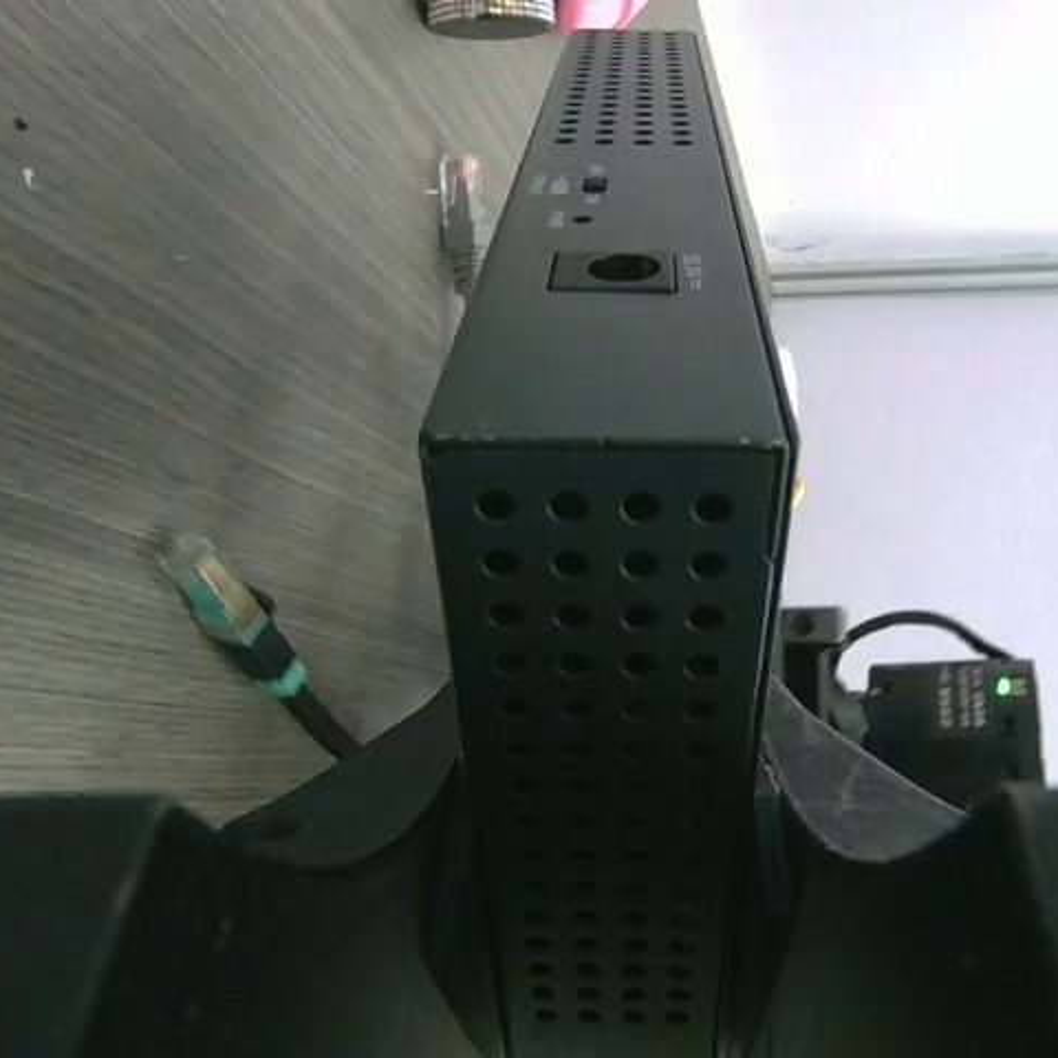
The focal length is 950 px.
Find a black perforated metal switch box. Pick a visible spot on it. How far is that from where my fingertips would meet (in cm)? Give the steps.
Where the fingertips would meet: at (609, 647), depth ≈ 14.9 cm
Black perforated metal switch box: at (607, 428), depth ≈ 6.5 cm
Ahead = object depth − fingertip depth = 6.5 − 14.9 = -8.4 cm
Right of the fingertips ≈ 0.2 cm
Down from the fingertips ≈ -2.5 cm
Distance = √(ahead² + right² + down²) = √((-8.4)² + 0.2² + (-2.5)²) = 8.8 cm
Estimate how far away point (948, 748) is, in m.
0.288
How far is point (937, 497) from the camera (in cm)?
93.8
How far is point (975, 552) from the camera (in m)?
0.918
